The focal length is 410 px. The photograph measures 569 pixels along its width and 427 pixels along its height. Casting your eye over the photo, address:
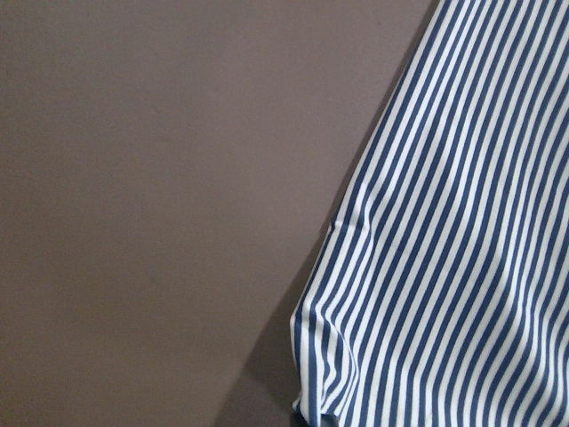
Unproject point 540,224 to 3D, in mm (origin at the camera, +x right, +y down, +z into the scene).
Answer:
(129, 4, 208)

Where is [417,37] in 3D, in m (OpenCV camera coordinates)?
(0.067, -0.091, 0.211)

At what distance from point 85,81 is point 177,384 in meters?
0.149

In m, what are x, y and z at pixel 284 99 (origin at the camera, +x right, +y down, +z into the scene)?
(0.000, -0.057, 0.204)

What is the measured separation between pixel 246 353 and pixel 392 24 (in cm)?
17.8

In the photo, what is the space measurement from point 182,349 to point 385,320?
0.095 metres

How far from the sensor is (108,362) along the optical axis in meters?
0.186

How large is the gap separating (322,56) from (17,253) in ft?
0.565

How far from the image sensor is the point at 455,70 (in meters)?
0.209

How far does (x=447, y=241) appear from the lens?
20.0 centimetres

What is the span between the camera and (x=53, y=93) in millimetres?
198

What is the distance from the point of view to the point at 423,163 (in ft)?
0.662

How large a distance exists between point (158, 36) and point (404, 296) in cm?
17.5

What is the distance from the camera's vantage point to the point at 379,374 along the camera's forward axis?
19.2 centimetres

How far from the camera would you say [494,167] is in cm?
20.7

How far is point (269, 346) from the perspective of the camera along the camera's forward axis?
0.191m

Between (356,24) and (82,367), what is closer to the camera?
(82,367)

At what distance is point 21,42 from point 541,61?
0.261 m

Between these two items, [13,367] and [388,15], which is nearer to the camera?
[13,367]

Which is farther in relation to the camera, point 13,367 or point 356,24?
point 356,24

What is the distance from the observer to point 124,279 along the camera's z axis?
19.0 cm
